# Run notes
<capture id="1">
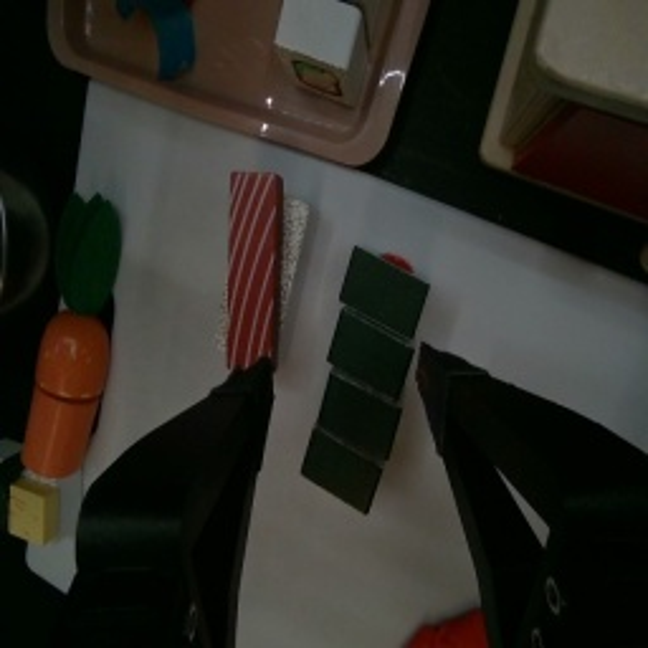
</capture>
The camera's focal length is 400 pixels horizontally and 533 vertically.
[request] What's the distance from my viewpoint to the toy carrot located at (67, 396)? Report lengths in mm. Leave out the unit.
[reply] 242
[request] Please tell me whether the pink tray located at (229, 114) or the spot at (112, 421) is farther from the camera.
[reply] spot at (112, 421)
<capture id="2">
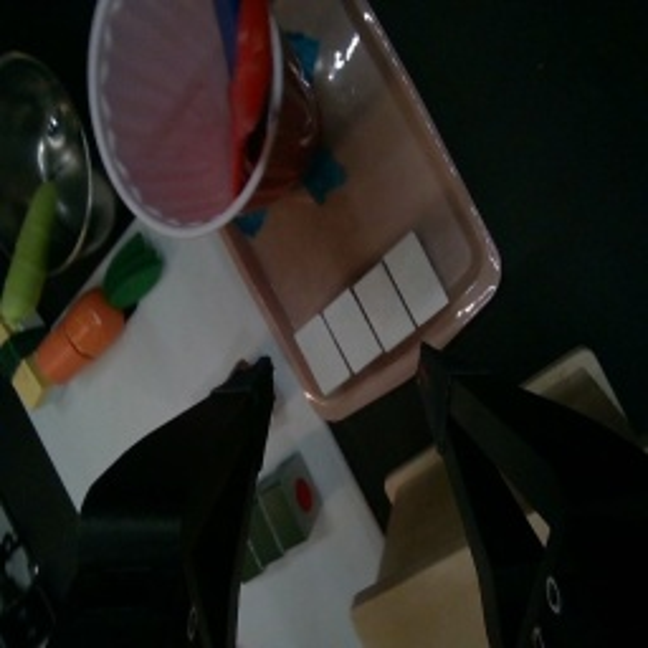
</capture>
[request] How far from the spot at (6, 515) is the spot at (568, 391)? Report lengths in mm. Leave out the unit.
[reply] 561
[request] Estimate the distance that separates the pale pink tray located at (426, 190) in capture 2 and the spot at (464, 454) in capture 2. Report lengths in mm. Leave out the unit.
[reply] 168
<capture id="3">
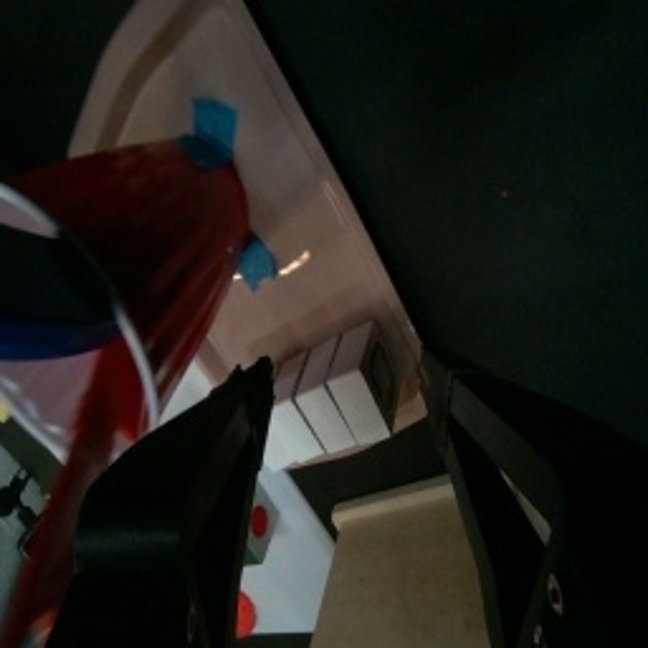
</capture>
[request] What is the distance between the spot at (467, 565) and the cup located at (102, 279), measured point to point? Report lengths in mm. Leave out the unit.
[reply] 215
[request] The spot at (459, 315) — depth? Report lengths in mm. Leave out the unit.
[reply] 215
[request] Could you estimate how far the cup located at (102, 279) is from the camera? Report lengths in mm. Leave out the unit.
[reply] 123
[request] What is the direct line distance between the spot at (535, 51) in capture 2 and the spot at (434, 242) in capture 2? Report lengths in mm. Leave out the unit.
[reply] 98
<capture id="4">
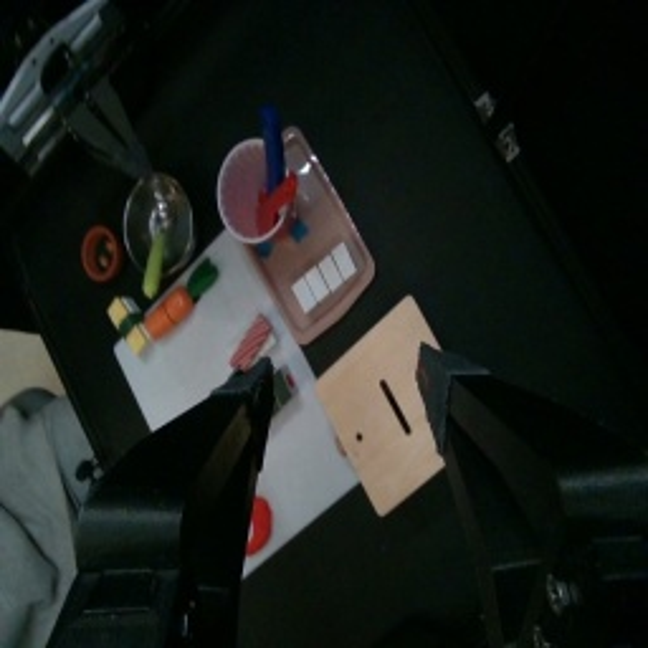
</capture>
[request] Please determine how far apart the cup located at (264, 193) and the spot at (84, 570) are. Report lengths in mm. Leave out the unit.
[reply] 516
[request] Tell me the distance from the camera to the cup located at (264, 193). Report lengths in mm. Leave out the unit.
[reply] 556
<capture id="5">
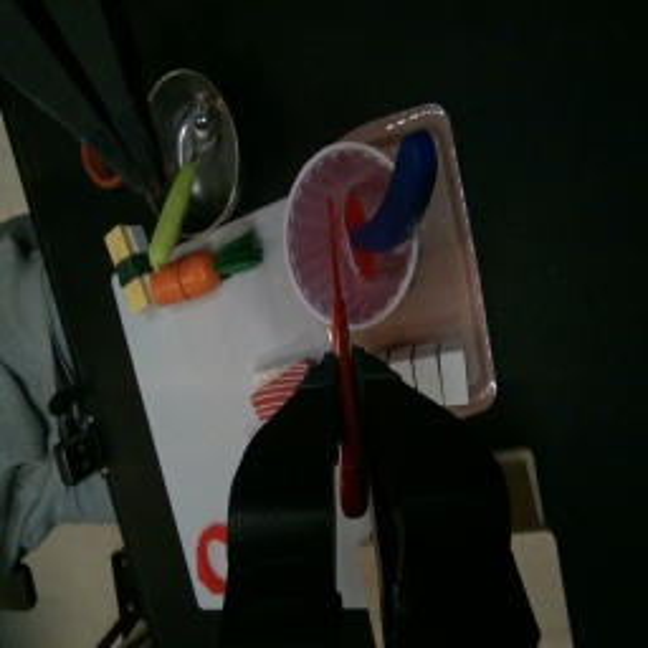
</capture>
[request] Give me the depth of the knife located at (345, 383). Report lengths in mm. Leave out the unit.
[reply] 121
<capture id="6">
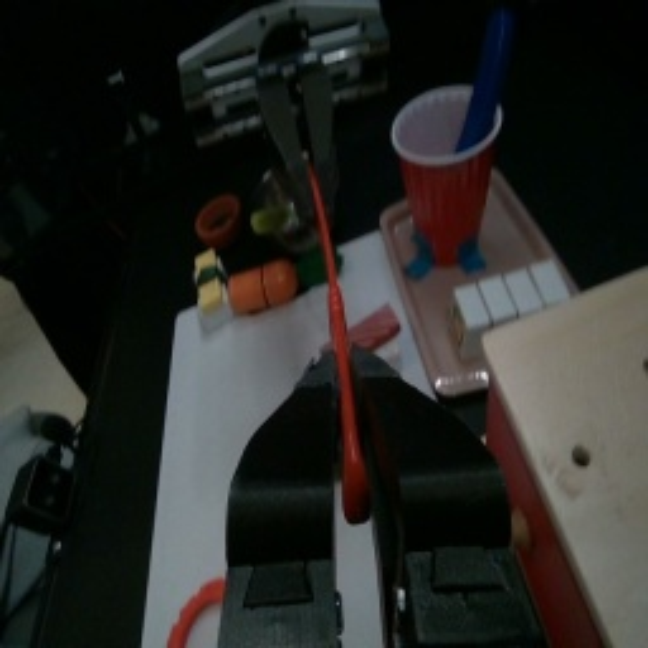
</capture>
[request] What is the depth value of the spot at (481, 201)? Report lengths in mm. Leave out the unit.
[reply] 401
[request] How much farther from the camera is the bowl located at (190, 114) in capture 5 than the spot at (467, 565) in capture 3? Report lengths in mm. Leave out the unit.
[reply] 195
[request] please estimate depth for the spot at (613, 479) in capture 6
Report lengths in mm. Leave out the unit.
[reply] 194
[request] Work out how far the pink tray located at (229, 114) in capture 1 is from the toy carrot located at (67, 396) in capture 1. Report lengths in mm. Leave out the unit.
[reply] 161
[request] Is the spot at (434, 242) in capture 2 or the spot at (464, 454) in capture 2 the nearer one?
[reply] spot at (464, 454) in capture 2
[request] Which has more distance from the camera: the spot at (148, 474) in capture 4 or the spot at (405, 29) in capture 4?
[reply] spot at (405, 29) in capture 4
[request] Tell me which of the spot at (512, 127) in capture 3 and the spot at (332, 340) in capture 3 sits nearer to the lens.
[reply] spot at (512, 127) in capture 3
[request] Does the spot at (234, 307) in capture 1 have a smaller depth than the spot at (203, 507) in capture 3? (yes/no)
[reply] no
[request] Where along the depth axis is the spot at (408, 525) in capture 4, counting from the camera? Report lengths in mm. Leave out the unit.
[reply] 577
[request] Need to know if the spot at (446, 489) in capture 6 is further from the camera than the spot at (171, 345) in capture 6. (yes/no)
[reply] no
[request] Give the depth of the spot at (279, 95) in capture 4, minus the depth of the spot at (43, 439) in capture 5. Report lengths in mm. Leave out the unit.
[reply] -208
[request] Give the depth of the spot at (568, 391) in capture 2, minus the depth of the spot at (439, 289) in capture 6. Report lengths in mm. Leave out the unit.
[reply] -189
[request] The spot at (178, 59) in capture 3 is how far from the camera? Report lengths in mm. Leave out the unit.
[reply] 202
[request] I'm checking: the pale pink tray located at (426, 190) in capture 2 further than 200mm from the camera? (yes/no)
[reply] yes
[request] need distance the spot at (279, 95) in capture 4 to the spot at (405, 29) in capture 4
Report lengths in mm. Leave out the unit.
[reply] 197
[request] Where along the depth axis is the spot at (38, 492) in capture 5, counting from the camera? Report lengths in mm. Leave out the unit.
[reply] 827
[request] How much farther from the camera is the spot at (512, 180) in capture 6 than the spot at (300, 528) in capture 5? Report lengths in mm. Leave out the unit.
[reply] 419
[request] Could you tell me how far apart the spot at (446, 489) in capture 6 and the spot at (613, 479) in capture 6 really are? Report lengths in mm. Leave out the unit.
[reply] 175
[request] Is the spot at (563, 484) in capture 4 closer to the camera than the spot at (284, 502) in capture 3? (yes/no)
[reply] yes
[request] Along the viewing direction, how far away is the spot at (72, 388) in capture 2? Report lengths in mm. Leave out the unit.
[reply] 378
